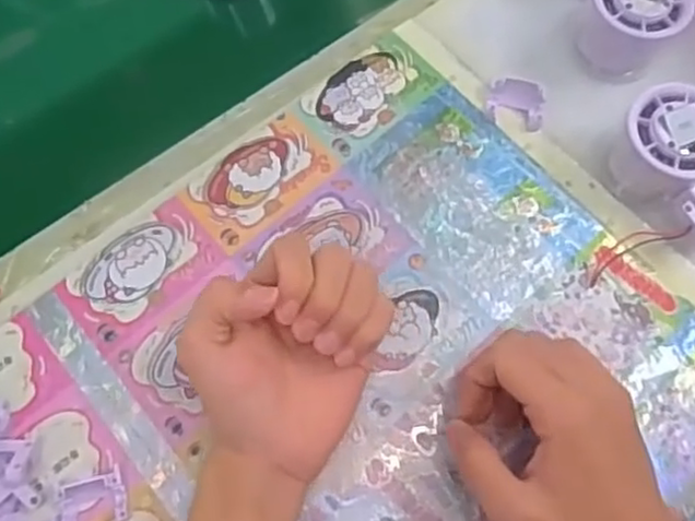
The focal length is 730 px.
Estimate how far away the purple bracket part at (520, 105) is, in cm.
46.5
